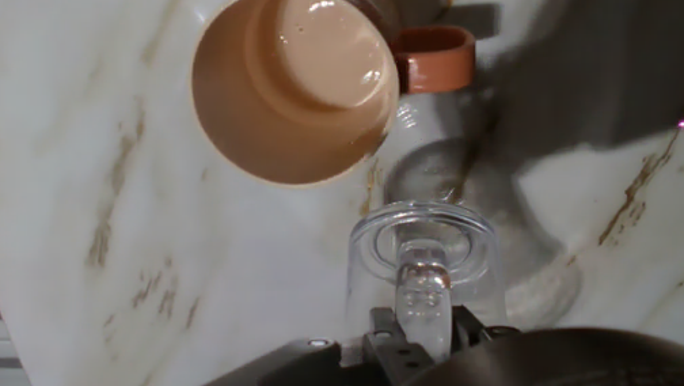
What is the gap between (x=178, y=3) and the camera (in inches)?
13.00

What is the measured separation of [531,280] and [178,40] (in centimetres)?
24.9

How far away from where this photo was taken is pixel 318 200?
0.370 m

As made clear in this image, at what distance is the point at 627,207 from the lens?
1.135 feet

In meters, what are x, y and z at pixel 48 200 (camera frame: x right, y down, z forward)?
(-0.193, 0.005, 0.397)

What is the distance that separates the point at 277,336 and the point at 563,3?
0.268 metres

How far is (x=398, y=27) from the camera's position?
300 millimetres

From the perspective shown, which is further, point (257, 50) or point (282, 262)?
point (282, 262)

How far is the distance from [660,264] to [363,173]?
175 millimetres

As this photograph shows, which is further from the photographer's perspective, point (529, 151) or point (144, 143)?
point (144, 143)

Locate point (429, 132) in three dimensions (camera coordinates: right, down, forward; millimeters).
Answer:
(49, -34, 343)

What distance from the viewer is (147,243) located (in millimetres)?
401

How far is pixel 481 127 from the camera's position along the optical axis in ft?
1.109

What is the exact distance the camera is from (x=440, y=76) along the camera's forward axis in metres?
0.242

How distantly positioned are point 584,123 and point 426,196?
92 mm

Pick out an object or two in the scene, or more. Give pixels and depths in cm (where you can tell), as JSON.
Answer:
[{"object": "glass mug", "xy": [421, 248]}, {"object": "terracotta mug", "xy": [297, 82], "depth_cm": 32.8}]

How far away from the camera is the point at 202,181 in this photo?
37.6cm

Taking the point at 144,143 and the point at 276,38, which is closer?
the point at 276,38
